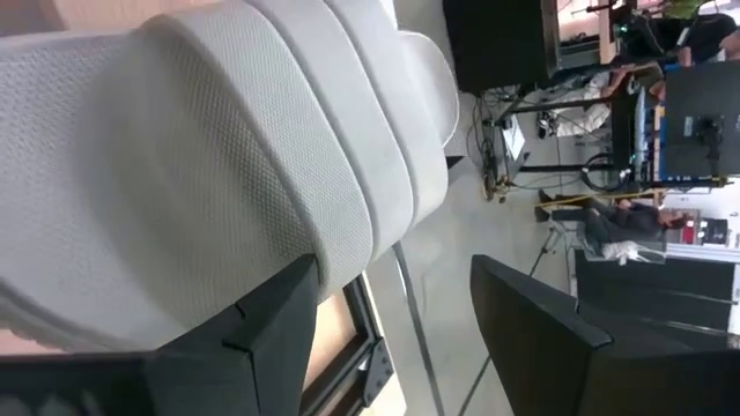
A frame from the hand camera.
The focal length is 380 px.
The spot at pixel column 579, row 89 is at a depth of 103.3 in.
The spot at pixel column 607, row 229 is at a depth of 135.5 in.
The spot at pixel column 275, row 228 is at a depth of 4.7 in.
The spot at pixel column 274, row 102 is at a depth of 4.3 in.
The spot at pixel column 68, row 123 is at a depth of 3.9 in.
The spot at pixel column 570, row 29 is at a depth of 93.0 in.
